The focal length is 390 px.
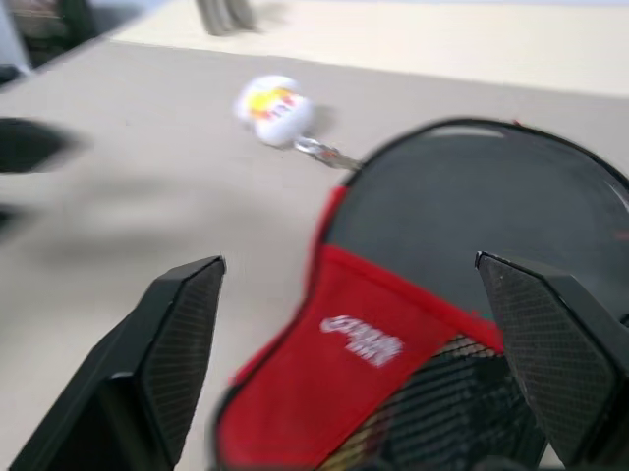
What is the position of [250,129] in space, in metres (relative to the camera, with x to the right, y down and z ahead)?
(-0.053, -0.097, 0.354)

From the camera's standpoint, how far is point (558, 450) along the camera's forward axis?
7.0 cm

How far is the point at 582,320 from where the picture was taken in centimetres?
6.7

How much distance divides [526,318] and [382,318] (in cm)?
11.0

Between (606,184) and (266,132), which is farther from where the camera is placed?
(266,132)

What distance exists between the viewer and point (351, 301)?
19.8 cm

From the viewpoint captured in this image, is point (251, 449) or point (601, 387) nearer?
point (601, 387)

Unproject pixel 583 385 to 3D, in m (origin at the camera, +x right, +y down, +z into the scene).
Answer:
(0.046, 0.025, 0.064)

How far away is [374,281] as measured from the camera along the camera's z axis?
0.204m

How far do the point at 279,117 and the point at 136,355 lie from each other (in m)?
0.281

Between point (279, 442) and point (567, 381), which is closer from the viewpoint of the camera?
point (567, 381)

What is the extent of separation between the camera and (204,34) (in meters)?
0.560

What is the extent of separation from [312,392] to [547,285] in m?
0.121

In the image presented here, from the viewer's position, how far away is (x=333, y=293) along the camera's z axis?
204 millimetres

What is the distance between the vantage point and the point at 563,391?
0.227ft

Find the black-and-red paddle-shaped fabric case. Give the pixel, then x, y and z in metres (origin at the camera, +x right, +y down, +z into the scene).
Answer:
[413,325], at (0.050, 0.043, 0.185)

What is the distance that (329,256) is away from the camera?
0.221m

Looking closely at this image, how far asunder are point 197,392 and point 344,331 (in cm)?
11.4
